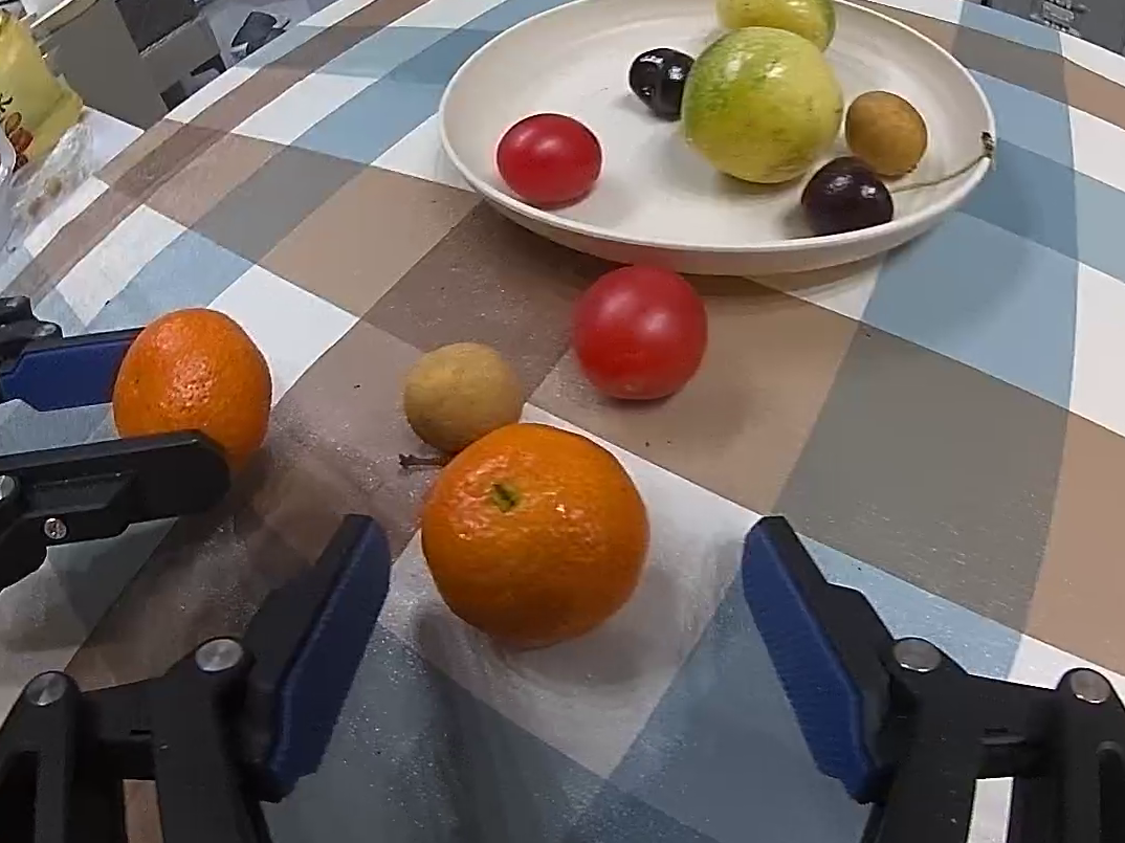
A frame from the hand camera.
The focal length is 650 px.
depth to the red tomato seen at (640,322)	13.6 centimeters
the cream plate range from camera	19.6 centimeters
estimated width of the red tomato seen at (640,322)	2.9 centimeters
